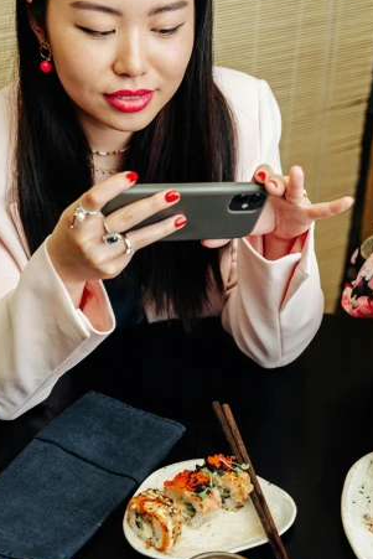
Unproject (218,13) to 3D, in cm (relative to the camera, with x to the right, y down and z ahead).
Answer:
(9, -76, 270)

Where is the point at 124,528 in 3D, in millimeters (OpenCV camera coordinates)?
(-93, 373, 1414)

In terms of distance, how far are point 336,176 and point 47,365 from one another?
5.58ft

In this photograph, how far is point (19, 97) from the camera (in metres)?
1.96

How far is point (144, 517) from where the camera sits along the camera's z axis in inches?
54.9

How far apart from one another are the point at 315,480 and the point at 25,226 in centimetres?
79

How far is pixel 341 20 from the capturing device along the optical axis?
9.45 feet

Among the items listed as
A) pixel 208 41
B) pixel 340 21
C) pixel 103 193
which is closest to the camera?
pixel 103 193

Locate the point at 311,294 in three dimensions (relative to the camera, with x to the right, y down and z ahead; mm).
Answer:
(248, 29, 1869)

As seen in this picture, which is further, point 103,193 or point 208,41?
point 208,41

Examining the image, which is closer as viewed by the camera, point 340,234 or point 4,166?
point 4,166

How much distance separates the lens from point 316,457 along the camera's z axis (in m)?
1.60

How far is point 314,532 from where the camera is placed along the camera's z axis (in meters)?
1.43

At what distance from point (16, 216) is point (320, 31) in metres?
1.37

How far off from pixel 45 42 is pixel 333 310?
5.85 feet

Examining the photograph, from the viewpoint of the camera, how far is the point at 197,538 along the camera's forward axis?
141cm

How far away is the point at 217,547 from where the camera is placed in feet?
4.56

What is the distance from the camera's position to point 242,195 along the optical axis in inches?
61.4

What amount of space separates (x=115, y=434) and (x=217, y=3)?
4.89 ft

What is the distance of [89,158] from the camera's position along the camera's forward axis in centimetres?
196

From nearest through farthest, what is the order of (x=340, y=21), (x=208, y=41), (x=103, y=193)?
(x=103, y=193) < (x=208, y=41) < (x=340, y=21)

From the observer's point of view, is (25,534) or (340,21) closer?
(25,534)

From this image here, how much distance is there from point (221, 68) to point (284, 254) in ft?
1.86
